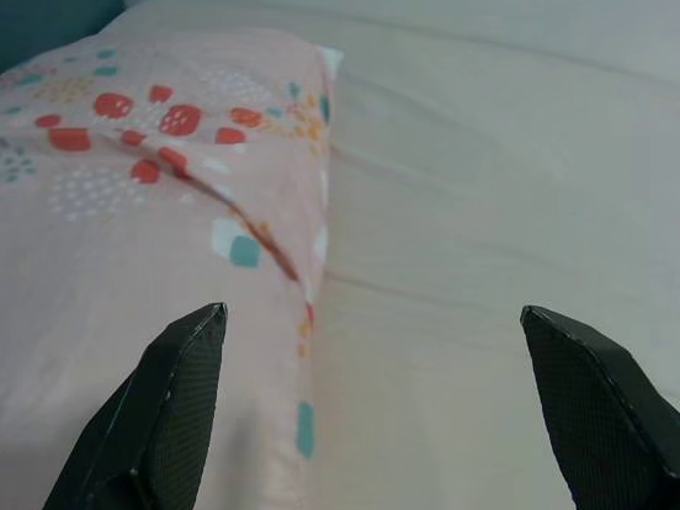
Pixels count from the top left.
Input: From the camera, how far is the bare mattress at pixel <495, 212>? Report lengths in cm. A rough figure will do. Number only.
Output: 53
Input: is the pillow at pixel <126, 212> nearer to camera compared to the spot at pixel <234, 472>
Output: no
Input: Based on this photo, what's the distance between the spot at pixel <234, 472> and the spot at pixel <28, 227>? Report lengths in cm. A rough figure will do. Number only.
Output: 20
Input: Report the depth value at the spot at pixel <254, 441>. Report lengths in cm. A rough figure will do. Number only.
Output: 25
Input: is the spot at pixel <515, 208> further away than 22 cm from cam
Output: yes
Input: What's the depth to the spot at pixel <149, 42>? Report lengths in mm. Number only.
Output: 498
